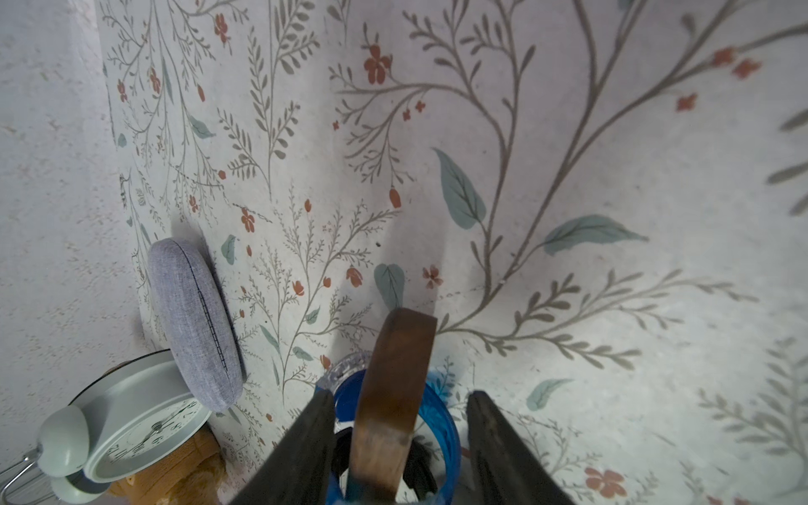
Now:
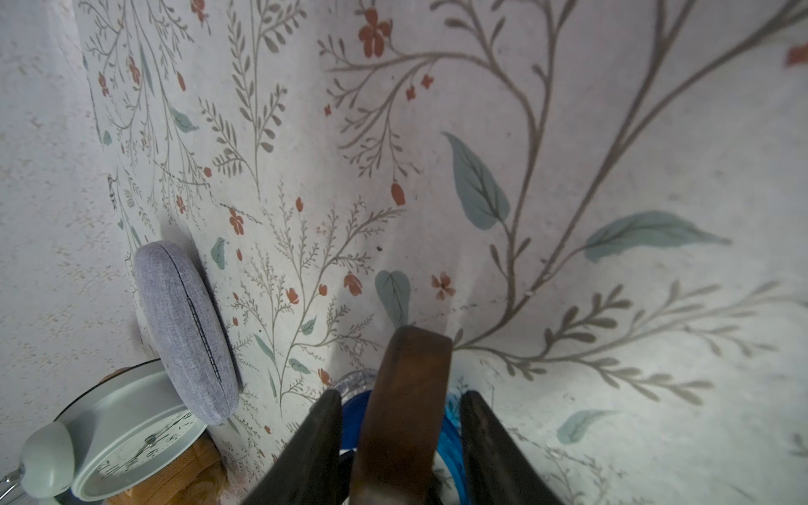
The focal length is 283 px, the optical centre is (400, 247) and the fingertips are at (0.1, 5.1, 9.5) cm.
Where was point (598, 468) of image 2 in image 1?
[559, 429]
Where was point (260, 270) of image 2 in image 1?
[269, 265]
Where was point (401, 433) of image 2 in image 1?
[394, 385]
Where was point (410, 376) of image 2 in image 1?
[402, 343]
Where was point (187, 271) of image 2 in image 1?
[198, 266]
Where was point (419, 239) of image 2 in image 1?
[413, 236]
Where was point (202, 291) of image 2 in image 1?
[211, 284]
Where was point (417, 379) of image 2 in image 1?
[407, 345]
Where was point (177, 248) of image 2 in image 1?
[189, 244]
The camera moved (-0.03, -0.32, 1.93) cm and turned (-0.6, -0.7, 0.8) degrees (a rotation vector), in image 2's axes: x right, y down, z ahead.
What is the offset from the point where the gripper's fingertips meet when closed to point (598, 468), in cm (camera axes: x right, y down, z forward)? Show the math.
Match in image 1: (559, 429)
Lens distortion: small
Without the rotation = (559, 429) rotated by (0.6, 0.7, -0.8) degrees = (565, 424)
Shift in y = 424 - 468 = -44 px
Pixels from centre = 424 - 247 = 177 px
Depth = (focal length × move down - pixels from centre × move ahead) / shift = (283 × (-0.32) - 177 × 1.93) / (-44) = (-90.56 - 341.61) / (-44) = -432.17 / (-44) = 9.8 cm
Right of the camera ≈ 6.9 cm
Down from the camera ≈ 7.2 cm
From the fingertips = (right, down, depth) - fingertips = (6.9, 7.2, 9.8) - (0.1, 5.1, 9.5) = (6.8, 2.1, 0.3) cm
Between the fingers? no
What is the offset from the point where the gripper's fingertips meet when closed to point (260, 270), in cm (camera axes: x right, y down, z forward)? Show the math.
Match in image 1: (269, 265)
Lens distortion: small
Without the rotation = (269, 265) rotated by (0.6, 0.7, -0.8) degrees = (273, 264)
Shift in x = 273 - 260 = 13 px
Pixels from centre = 273 - 400 = -127 px
Depth = (focal length × move right - pixels from centre × move ahead) / shift = (283 × (-0.03) - (-127) × 1.93) / 13 = (-8.49 - (-245.11)) / 13 = 236.62 / 13 = 18.2 cm
Right of the camera = (x - centre x) × depth / focal length = (260 - 400) × 18.2 / 283 = -9.0 cm
Down from the camera = (y - centre y) × depth / focal length = (270 - 247) × 18.2 / 283 = 1.5 cm
From the fingertips = (right, down, depth) - fingertips = (-9.0, 1.5, 18.2) - (0.1, 5.1, 9.5) = (-9.1, -3.6, 8.7) cm
Between the fingers? no
